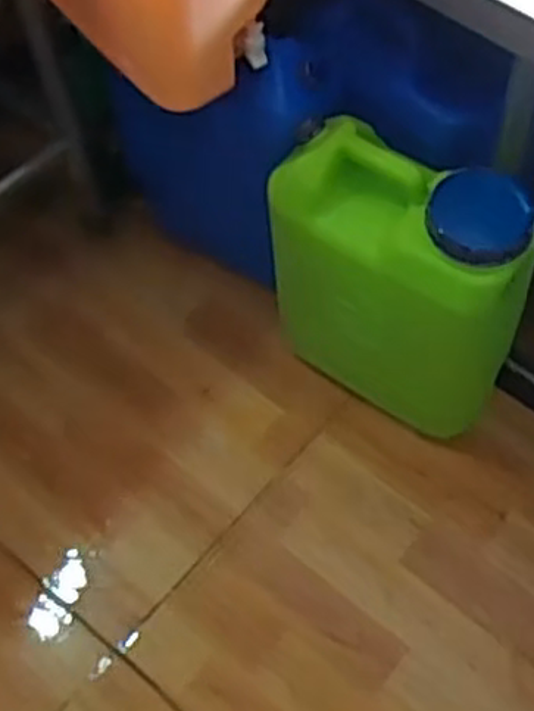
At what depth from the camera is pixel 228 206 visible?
1400 millimetres

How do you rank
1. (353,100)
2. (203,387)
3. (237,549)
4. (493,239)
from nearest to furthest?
(493,239) < (353,100) < (237,549) < (203,387)

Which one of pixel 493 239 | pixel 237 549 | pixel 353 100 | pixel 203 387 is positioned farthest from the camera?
pixel 203 387

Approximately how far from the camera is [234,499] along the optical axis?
4.486 feet

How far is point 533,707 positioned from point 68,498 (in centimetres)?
68.1

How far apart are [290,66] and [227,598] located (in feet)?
2.27

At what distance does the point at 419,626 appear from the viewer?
1.26 m

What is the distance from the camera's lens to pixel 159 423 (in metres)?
1.45

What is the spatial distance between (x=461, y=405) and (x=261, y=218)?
0.40 meters

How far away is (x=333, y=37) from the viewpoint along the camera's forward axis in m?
1.21

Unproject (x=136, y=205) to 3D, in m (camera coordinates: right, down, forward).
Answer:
(-0.202, -0.237, 1.521)

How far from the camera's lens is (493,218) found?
105.6 cm

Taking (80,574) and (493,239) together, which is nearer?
(493,239)

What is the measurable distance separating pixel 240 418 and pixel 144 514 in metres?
0.18

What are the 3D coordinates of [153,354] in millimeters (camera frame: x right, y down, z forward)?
(-171, -5, 1514)

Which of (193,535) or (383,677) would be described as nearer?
(383,677)

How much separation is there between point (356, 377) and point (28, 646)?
54.4 centimetres

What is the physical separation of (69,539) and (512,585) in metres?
0.61

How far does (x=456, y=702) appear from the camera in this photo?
1.20 m

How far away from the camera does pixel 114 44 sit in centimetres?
110.8

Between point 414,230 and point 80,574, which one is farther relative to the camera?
point 80,574

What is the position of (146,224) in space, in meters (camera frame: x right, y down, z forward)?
(-0.187, -0.209, 1.531)

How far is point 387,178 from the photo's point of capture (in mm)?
1104
